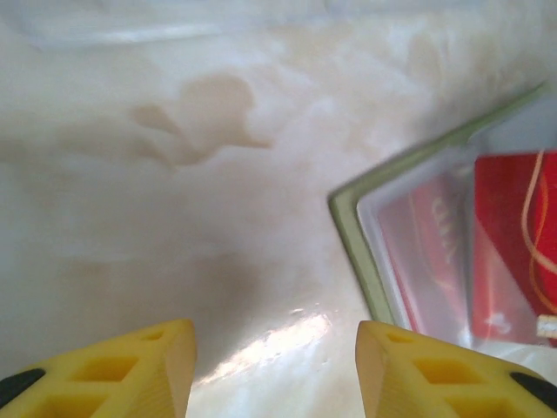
Seen from the camera, the red card near (513, 252) lies at a depth of 142 mm.
Seen from the camera, pixel (348, 68) lies at a depth of 137 mm.
Seen from the camera, pixel (192, 113) lies at a depth of 109 mm.
Seen from the camera, pixel (271, 73) lies at a depth of 121 mm.
Seen from the camera, pixel (167, 151) lies at a depth of 105 mm.
Seen from the camera, pixel (536, 32) lies at a depth of 197 mm.
